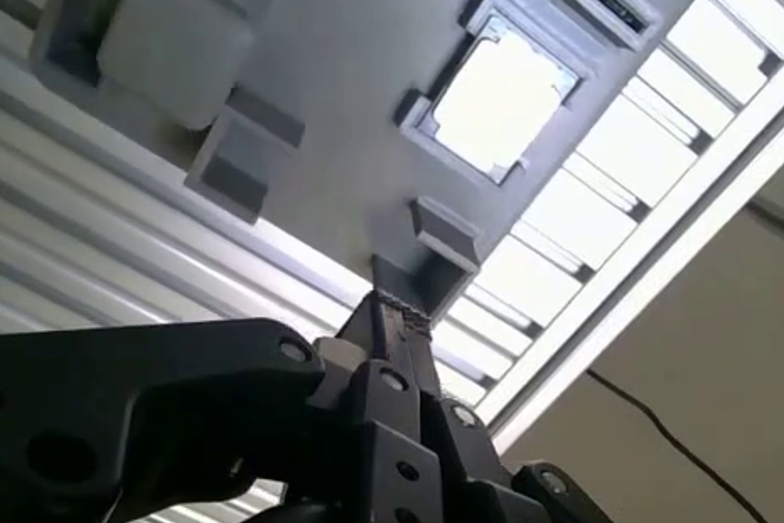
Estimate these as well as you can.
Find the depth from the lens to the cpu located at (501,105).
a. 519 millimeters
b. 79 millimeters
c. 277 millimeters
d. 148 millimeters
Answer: c
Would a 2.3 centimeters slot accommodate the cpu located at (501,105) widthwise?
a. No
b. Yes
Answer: a
